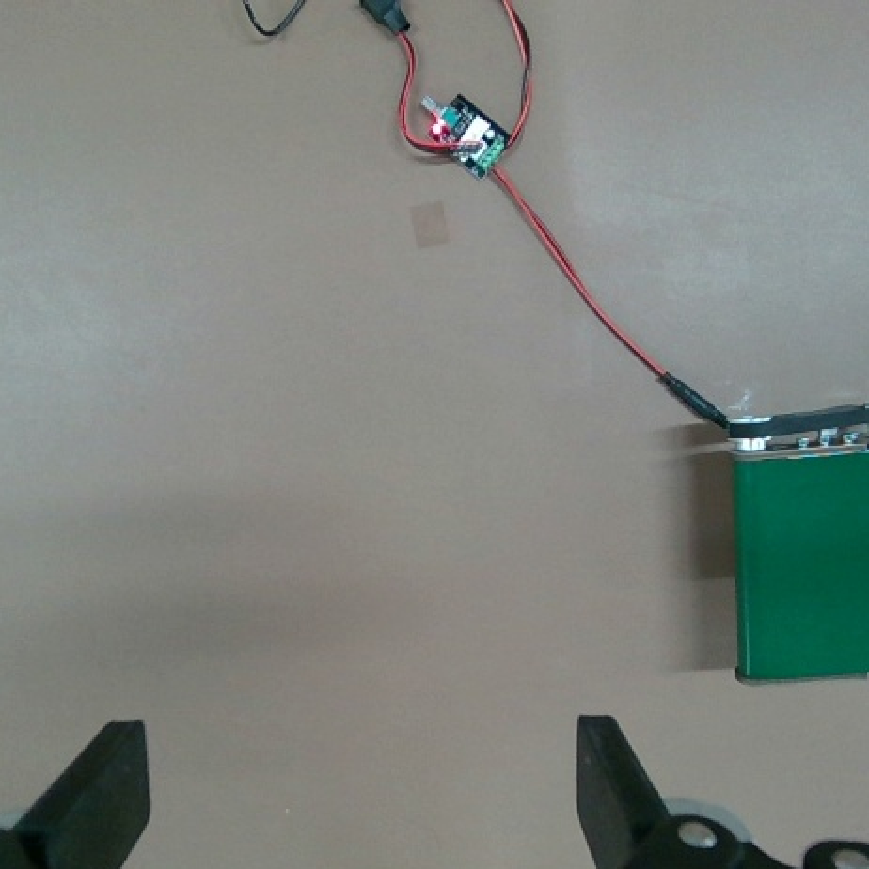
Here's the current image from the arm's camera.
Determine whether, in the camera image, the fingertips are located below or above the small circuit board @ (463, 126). below
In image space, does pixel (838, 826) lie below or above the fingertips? below
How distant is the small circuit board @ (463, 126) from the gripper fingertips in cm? 44.9
